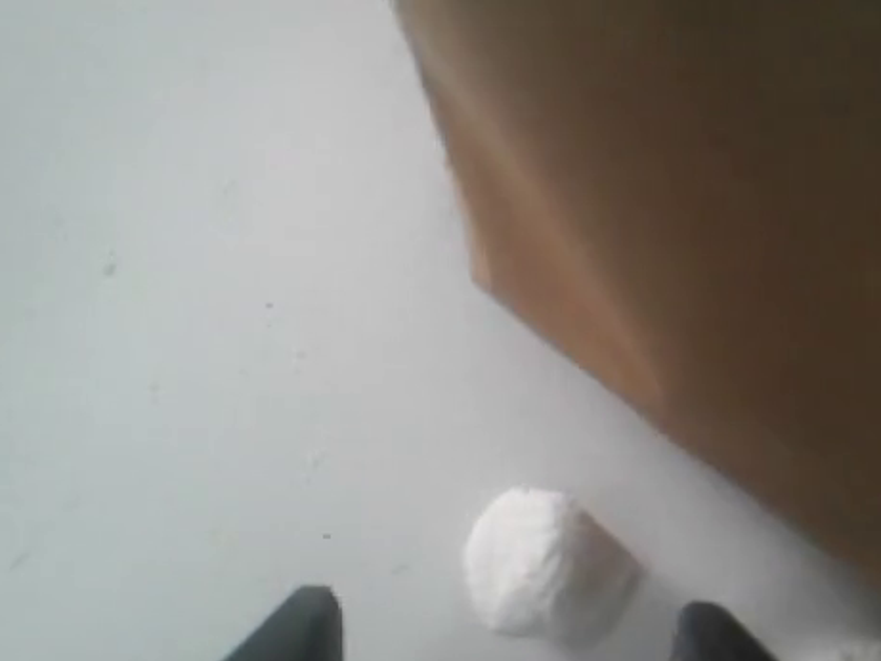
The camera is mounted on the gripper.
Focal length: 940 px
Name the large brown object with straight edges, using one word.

Box

Width of the white crumpled ball at (x=551, y=560) please. Give it in cm. Leave out the unit.

2.6

i need the depth for the white crumpled ball at (x=551, y=560)
Give it in cm. Leave out the unit.

12.6

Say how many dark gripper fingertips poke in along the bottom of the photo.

Two fingertips

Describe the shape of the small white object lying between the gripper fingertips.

It is a roughly round, slightly uneven lump.

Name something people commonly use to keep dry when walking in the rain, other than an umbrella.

A raincoat

